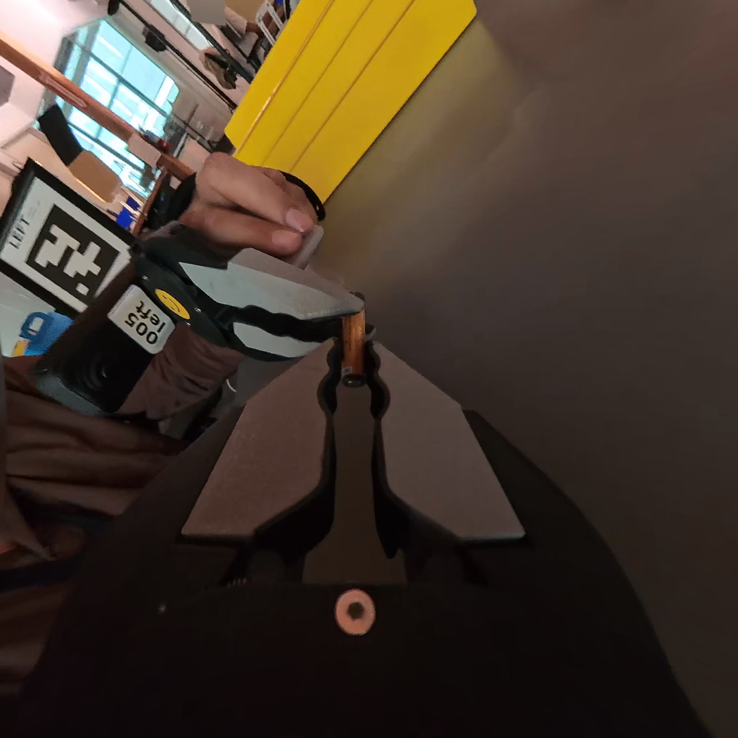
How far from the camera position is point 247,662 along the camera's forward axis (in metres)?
0.043

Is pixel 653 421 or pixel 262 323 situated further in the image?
pixel 262 323

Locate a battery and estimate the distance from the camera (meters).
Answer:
[353,353], 0.141 meters

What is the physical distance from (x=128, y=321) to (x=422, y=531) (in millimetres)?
221

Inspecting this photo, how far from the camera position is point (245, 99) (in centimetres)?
46.4

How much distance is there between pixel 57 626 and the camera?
0.048m

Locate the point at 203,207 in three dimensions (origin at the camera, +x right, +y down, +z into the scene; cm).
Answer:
(-9.1, -8.8, 18.7)

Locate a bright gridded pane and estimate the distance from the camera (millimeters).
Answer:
(120,88), 4728 millimeters

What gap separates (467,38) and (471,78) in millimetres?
67

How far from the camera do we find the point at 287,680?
0.042 m

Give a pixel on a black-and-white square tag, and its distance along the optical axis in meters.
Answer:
(63, 249), 0.711 meters

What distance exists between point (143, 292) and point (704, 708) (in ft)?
0.985

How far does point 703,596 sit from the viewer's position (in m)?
0.100

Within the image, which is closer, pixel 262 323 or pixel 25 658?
pixel 262 323

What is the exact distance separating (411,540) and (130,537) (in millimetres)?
53

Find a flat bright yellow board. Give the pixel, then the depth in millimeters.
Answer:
(352, 62), 312 millimeters

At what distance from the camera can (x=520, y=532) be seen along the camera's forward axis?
6.5 centimetres

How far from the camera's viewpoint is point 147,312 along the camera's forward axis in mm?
221

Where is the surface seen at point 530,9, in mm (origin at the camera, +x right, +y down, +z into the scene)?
(119, -265, 267)

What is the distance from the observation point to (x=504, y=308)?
182 millimetres

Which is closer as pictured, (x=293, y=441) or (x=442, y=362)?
(x=293, y=441)
